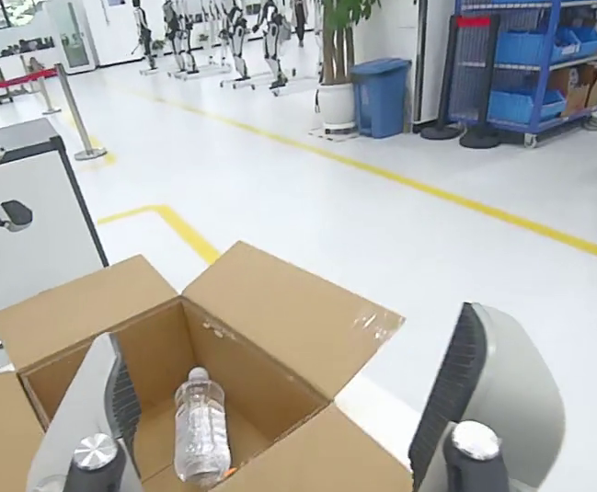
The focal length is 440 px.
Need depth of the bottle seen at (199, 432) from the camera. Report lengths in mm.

527 mm.

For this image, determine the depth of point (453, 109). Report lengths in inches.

146.9 in.

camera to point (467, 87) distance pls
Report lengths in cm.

360.6 cm.

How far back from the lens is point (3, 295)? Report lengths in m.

1.006 m.

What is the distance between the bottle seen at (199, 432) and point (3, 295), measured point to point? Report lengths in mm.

745 mm.

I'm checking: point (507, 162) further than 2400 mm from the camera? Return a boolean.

True

